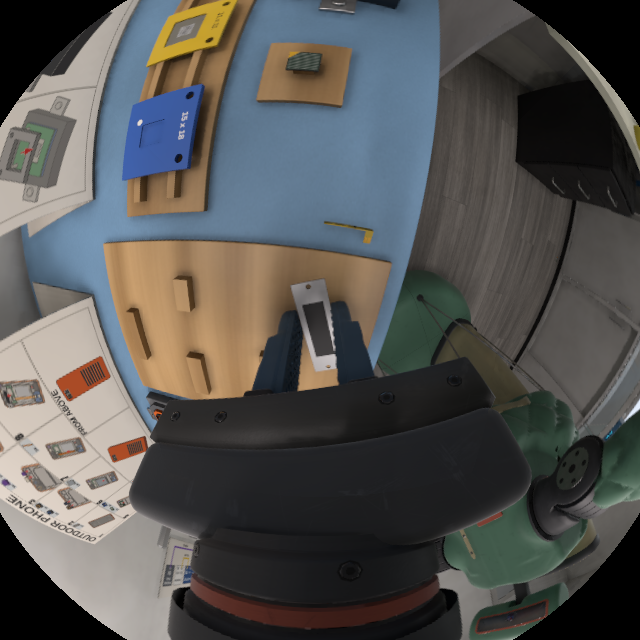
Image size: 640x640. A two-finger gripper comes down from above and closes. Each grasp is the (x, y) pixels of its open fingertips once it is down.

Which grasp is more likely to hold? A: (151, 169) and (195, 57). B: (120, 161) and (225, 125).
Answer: B

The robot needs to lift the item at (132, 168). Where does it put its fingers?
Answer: [[121, 156], [222, 130]]

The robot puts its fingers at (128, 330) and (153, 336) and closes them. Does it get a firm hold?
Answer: Yes

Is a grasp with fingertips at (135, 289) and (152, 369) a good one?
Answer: Yes

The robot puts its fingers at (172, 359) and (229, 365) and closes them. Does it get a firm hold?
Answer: Yes

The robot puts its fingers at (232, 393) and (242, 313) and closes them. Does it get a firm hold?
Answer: No

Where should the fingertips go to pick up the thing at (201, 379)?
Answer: [[183, 368], [219, 375]]

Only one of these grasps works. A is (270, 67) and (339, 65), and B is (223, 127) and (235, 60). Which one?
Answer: A

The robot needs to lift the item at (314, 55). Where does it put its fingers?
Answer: [[270, 68], [340, 69]]

